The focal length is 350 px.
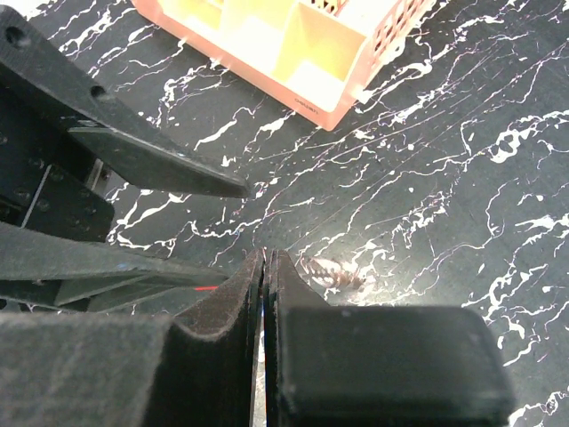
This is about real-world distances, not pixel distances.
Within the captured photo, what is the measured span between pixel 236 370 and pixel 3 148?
0.439 ft

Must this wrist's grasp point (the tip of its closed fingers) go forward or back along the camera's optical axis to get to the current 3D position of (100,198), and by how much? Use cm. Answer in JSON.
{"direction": "forward", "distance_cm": 3.7}

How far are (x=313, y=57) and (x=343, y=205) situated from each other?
0.580 feet

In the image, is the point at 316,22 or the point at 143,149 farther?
the point at 316,22

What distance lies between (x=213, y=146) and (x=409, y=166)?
221mm

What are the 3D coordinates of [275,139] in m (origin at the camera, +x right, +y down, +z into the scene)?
(-0.011, -0.089, 0.402)

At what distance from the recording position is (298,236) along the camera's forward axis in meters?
0.37

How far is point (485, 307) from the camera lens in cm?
33.0

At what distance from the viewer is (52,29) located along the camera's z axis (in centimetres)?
48.8

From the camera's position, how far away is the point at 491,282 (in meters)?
0.34

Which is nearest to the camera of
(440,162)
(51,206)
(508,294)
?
(51,206)

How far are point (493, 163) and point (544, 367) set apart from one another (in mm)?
199

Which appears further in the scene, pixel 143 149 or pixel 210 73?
pixel 210 73

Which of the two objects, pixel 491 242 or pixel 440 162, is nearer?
pixel 491 242

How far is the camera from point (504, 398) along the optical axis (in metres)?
0.03

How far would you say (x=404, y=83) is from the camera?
0.40m

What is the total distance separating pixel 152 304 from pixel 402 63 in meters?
0.39

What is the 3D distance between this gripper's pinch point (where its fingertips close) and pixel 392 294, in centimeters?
23.3

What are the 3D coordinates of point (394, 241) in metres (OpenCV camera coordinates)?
(0.111, 0.025, 0.356)

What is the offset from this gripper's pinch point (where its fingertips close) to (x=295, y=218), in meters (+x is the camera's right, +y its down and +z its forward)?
(0.019, -0.015, 0.226)

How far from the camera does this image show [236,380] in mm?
69

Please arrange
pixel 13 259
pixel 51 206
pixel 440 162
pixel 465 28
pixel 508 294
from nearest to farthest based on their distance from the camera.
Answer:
pixel 13 259 → pixel 51 206 → pixel 508 294 → pixel 440 162 → pixel 465 28

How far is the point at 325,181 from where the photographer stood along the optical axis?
0.38 metres

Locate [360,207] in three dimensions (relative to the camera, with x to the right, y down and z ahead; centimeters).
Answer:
(7.9, -1.0, 36.9)

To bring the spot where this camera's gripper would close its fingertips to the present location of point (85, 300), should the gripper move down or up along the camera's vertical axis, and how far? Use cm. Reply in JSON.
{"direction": "down", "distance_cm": 2.4}

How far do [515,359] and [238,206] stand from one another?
0.36 meters

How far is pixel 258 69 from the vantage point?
14.92 inches
